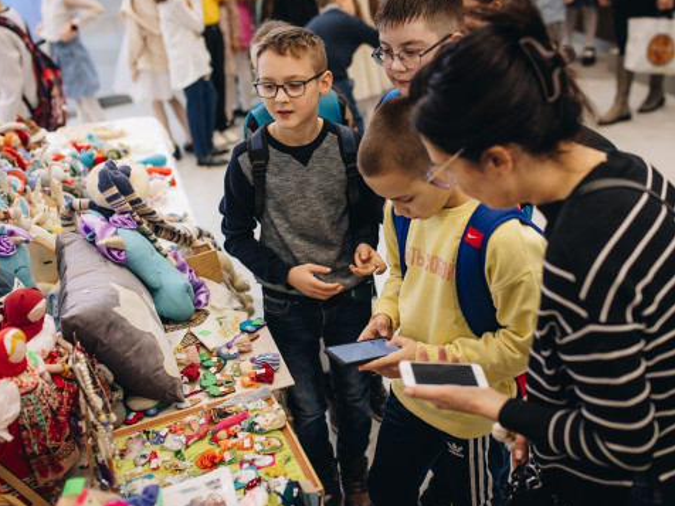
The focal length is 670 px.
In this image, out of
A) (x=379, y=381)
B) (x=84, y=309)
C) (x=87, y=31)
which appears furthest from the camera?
(x=87, y=31)

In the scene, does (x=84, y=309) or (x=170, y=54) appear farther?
(x=170, y=54)

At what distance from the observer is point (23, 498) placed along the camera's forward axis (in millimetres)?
1638

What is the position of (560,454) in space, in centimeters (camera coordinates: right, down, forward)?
(39, 35, 118)

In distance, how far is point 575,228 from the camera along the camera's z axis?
951mm

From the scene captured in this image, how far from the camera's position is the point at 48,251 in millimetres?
2541

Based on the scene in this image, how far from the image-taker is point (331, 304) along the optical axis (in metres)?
2.13

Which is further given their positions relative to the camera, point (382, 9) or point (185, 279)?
point (185, 279)

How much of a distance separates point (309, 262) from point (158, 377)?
56 centimetres

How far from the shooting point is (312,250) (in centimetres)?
207

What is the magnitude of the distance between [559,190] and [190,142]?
5317 millimetres

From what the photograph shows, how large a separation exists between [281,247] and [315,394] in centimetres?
50

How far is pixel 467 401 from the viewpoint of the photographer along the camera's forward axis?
1.17m

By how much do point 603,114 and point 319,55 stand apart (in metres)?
4.41

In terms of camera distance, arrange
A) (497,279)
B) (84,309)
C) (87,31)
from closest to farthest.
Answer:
(497,279), (84,309), (87,31)

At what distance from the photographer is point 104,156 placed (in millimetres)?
3439

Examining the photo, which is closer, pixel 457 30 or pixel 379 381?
pixel 457 30

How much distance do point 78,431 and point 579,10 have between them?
749 centimetres

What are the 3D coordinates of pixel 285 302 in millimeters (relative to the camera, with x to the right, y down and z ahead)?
(-166, 159, 2143)

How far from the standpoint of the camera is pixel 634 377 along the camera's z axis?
0.96 m

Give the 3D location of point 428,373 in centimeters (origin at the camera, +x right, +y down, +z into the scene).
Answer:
(17, 22, 125)

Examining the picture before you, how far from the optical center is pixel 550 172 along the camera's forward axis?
1.01 metres

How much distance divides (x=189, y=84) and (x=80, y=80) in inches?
38.1
